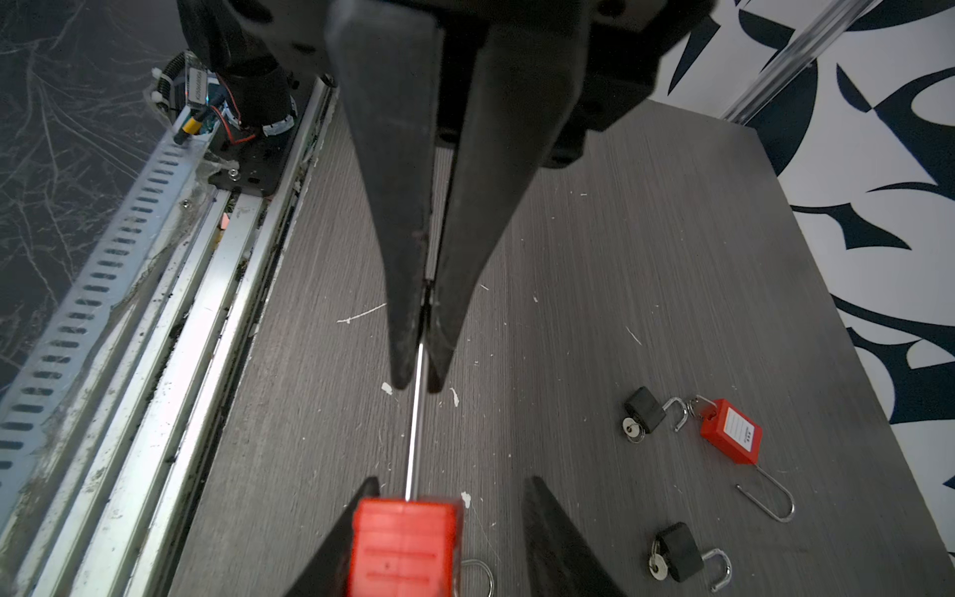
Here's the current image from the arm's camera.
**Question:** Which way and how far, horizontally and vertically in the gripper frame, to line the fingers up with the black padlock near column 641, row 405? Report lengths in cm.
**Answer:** Right: 18.4 cm, down: 14.3 cm.

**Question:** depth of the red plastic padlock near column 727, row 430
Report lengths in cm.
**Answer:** Roughly 32.3 cm.

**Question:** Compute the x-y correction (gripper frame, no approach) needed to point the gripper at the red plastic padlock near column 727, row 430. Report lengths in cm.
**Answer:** Right: 26.6 cm, down: 16.2 cm.

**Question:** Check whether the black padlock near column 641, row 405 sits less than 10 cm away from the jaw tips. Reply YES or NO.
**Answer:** NO.

